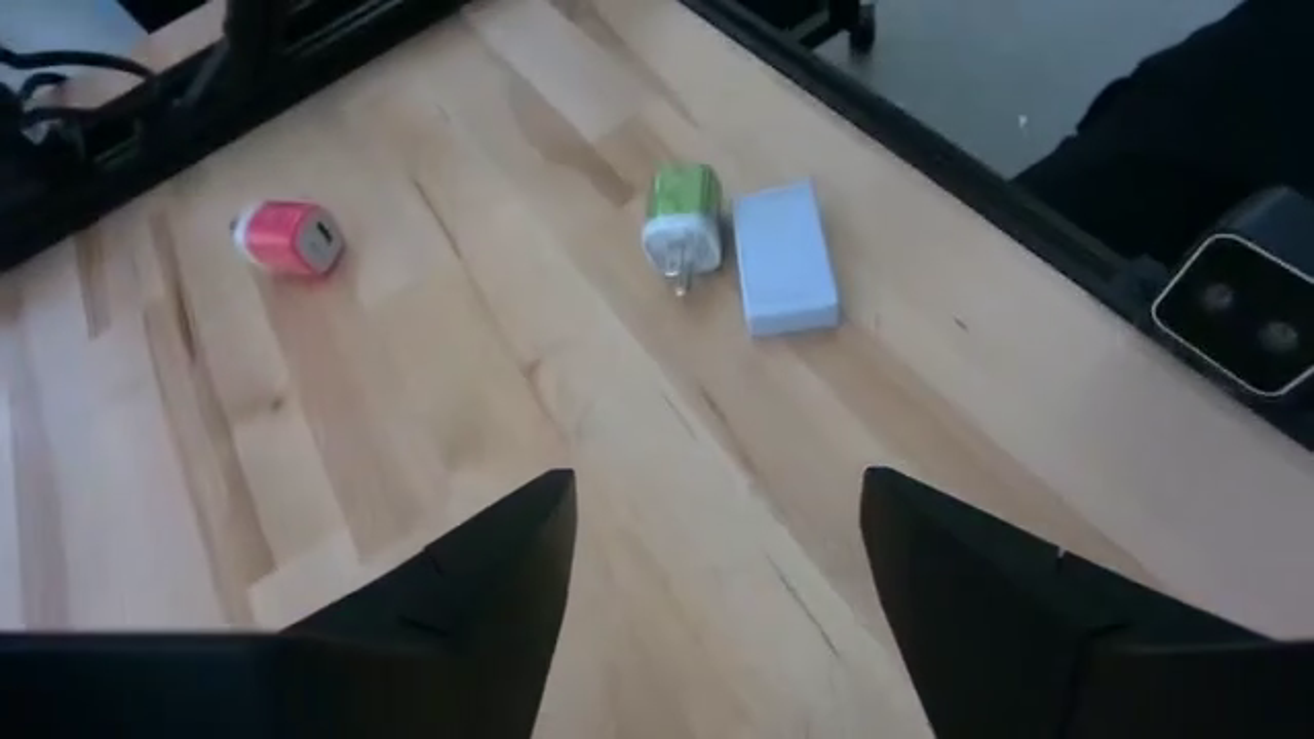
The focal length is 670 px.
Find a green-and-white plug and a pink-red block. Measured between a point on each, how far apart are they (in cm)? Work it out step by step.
Green-and-white plug: pixel (682, 216), depth ≈ 25.0 cm
Pink-red block: pixel (288, 237), depth ≈ 29.5 cm
Difference in the image plane ≈ 17.5 cm
Depth difference = 29.5 − 25.0 = 4.5 cm
Straight-line distance = √(difference in the image plane² + depth difference²) = √(17.5² + 4.5²) = 18.1 cm
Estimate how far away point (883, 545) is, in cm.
9.7
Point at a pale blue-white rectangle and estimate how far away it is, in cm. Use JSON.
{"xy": [785, 257], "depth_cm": 24.8}
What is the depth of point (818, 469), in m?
0.224
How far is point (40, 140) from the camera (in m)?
0.356
